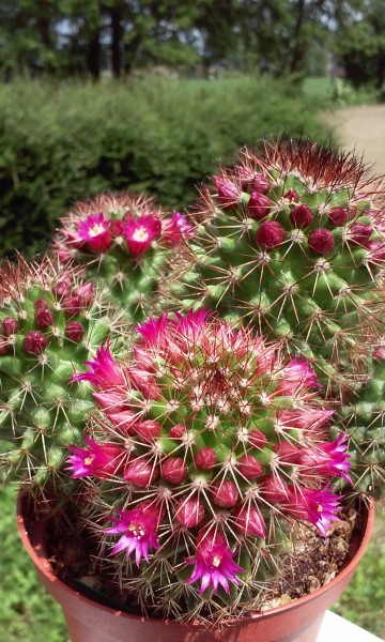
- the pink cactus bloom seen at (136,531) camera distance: 20.8 centimetres
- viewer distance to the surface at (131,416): 21.6 centimetres
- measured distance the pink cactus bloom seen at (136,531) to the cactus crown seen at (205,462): 2.1 centimetres
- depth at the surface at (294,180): 24.9 centimetres
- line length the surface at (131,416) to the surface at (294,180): 7.8 centimetres
